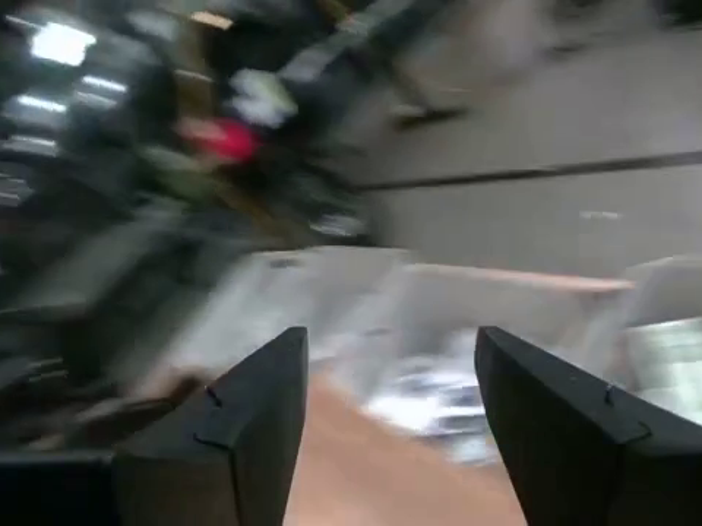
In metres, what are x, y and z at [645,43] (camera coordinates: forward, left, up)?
(2.365, -1.488, 1.112)

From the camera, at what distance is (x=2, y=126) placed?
286.9cm

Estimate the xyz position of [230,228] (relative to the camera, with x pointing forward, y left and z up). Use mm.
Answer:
(3434, 872, 249)

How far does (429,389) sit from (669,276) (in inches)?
7.71

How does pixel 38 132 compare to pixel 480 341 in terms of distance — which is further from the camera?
pixel 38 132

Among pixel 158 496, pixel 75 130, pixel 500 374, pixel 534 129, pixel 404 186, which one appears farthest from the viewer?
pixel 75 130

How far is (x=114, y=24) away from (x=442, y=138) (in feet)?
7.456

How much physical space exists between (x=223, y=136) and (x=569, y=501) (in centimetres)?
265.0

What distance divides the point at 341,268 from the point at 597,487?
1.722ft

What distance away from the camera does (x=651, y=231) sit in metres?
1.509

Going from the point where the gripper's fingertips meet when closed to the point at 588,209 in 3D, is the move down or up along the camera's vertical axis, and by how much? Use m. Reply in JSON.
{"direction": "up", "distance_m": 0.217}

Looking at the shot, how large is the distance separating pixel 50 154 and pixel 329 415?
127.53 inches

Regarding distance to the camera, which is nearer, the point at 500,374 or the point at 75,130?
the point at 500,374

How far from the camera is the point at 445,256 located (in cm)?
204.0

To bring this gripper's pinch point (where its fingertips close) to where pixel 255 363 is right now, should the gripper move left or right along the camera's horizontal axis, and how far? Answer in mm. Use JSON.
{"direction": "left", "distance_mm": 28}

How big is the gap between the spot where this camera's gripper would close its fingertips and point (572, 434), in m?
0.047

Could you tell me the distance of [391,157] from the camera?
3215 millimetres

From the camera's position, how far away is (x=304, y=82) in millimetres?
3742

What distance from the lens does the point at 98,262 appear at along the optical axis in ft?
3.498

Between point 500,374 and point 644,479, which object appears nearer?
point 644,479

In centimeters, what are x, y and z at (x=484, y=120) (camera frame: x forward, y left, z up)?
(277.2, -78.4, 83.6)

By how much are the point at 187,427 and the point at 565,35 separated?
351.8 cm

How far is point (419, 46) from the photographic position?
4.395m

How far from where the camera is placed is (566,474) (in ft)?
0.229

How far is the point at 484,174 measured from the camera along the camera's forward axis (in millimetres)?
2359

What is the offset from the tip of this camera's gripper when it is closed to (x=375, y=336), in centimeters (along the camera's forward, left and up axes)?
(34.0, -1.2, -5.1)

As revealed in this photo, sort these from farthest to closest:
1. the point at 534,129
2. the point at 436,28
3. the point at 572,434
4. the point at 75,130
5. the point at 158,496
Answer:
the point at 436,28, the point at 75,130, the point at 534,129, the point at 572,434, the point at 158,496
